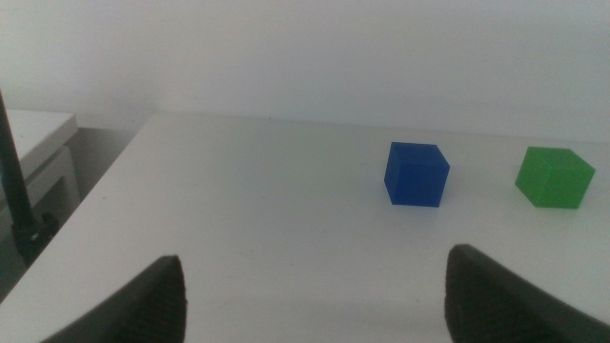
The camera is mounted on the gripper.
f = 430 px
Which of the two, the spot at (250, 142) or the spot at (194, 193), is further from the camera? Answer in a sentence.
Of the spot at (250, 142) and the spot at (194, 193), the one with the larger depth is the spot at (250, 142).
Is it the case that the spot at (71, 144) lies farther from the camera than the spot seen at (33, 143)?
Yes
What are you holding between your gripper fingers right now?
Nothing
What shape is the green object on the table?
It is shaped like a cube.
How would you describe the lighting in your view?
The lighting is dim and fairly even, giving the scene a greyish look.
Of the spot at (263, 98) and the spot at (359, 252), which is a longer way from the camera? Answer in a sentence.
Checking the spot at (263, 98) against the spot at (359, 252), the farther from the camera turns out to be the spot at (263, 98).
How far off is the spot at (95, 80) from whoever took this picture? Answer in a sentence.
The spot at (95, 80) has a depth from the camera of 63.1 centimetres.
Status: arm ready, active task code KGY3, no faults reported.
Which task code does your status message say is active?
KGY3
